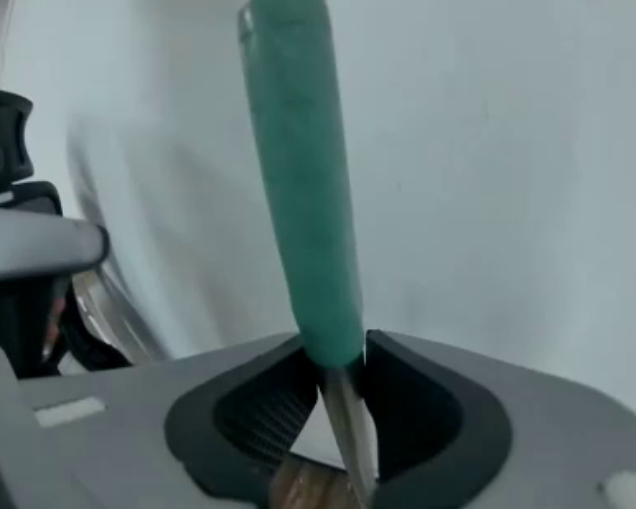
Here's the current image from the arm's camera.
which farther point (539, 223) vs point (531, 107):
Point (539, 223).
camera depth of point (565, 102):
103 millimetres.
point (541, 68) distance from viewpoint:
100 millimetres.
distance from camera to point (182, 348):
620 millimetres.
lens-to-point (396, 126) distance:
169 millimetres.
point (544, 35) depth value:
86 millimetres.
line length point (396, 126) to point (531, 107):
103 millimetres.
